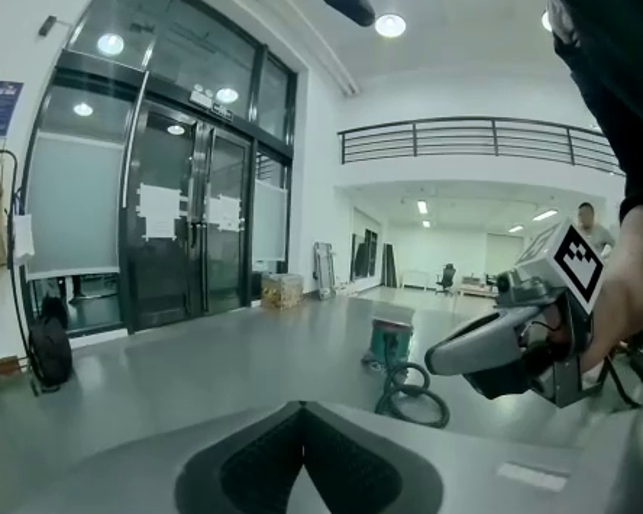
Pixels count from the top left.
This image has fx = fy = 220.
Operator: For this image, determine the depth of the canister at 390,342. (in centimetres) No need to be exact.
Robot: In this image, the depth of the canister at 390,342 is roughly 147 centimetres.
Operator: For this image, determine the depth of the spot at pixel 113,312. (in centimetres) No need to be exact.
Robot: Seen from the camera, the spot at pixel 113,312 lies at a depth of 153 centimetres.
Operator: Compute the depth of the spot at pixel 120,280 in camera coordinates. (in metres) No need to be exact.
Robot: Seen from the camera, the spot at pixel 120,280 lies at a depth of 1.57 metres.
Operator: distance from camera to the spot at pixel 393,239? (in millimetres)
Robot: The depth of the spot at pixel 393,239 is 9190 millimetres.
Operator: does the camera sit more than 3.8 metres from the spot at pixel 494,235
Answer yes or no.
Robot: yes
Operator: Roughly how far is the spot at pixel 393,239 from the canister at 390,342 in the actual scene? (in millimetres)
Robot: The Euclidean distance from the spot at pixel 393,239 to the canister at 390,342 measures 8243 millimetres.
